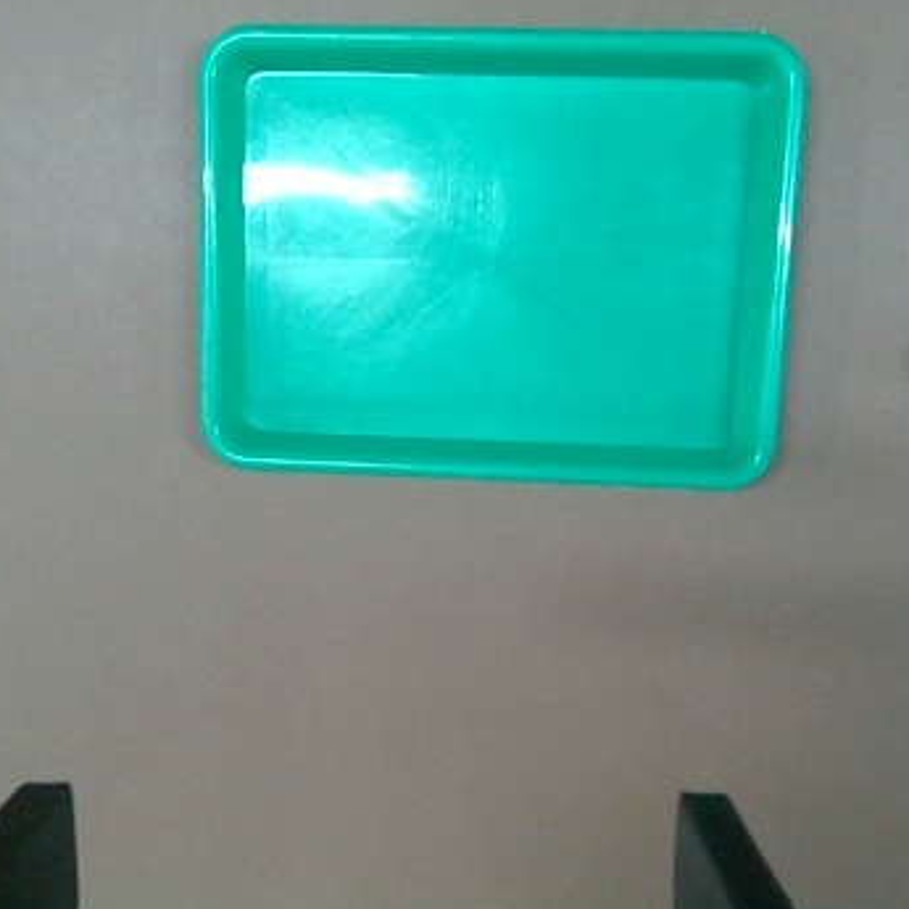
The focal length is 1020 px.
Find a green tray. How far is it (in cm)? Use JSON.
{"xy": [483, 46], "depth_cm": 56.1}
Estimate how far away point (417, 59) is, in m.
0.575
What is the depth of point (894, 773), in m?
0.641
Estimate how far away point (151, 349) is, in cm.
62.7
